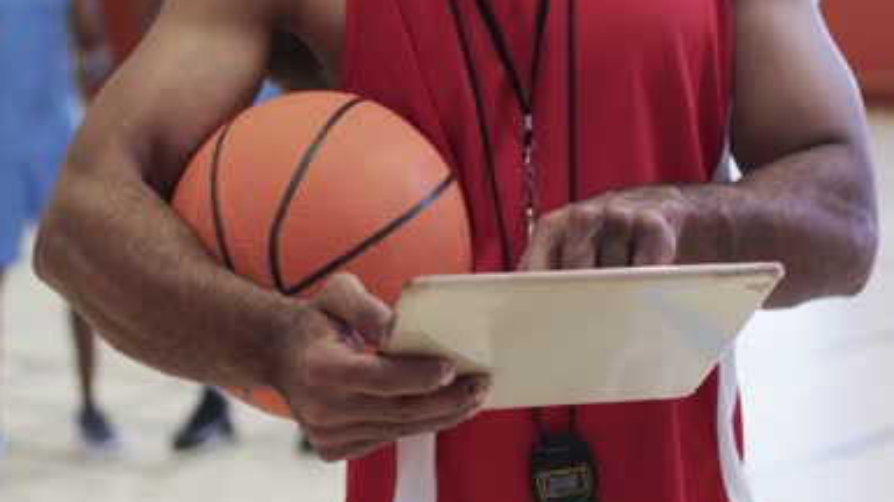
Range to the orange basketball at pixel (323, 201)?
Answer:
70.1 in
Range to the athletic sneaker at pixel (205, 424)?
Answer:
196.5 in
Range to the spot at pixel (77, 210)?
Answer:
72.8 in
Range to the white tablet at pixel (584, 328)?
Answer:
62.1 in
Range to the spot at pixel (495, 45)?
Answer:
73.2 in
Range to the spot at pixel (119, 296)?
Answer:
71.4 in
